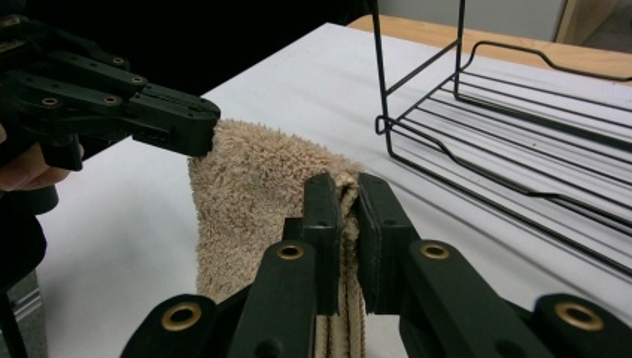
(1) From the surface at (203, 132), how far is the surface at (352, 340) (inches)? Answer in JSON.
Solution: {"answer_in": 4.6}
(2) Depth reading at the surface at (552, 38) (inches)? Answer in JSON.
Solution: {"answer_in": 47.3}
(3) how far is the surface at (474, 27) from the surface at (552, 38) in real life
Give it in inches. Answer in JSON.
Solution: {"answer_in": 11.7}
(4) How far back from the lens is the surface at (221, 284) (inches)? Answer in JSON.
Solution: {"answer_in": 7.0}
